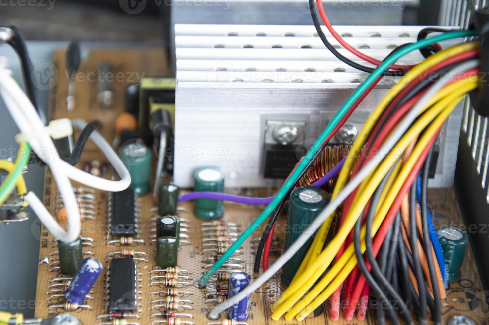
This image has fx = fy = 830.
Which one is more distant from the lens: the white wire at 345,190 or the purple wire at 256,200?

The purple wire

